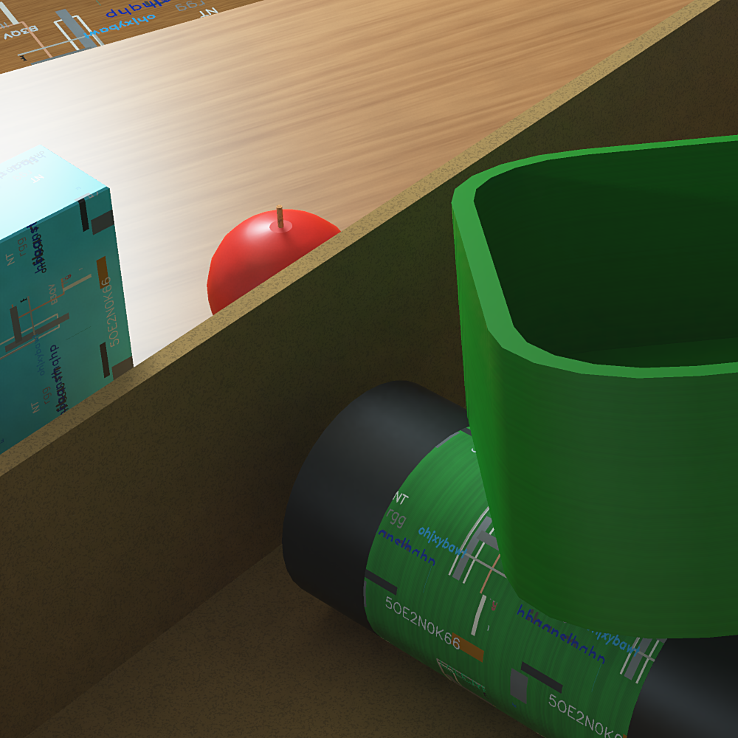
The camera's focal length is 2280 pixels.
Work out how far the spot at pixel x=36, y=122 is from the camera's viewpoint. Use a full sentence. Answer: From where the picture was taken, the spot at pixel x=36, y=122 is about 115.7 centimetres away.
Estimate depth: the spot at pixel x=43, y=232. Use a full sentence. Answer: The camera's distance to the spot at pixel x=43, y=232 comes out to 78.1 centimetres.
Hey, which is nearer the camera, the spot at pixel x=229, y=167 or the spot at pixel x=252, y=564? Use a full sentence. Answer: Looking at the spot at pixel x=229, y=167 and the spot at pixel x=252, y=564, what sits nearer the lens is the spot at pixel x=252, y=564.
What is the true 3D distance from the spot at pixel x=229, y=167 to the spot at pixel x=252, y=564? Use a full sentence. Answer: The segment joining the spot at pixel x=229, y=167 and the spot at pixel x=252, y=564 has a length of 29.1 centimetres.
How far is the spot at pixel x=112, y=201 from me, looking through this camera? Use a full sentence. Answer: The distance between the lens and the spot at pixel x=112, y=201 is 109.7 centimetres.
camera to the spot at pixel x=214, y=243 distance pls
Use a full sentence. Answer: The camera sees the spot at pixel x=214, y=243 at a depth of 106.6 centimetres.
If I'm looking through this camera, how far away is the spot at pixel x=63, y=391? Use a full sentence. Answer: Along the camera's viewing axis, the spot at pixel x=63, y=391 is 82.2 centimetres out.
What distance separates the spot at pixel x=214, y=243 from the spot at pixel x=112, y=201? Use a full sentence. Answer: The spot at pixel x=112, y=201 lies at a distance from the spot at pixel x=214, y=243 of about 6.4 centimetres.
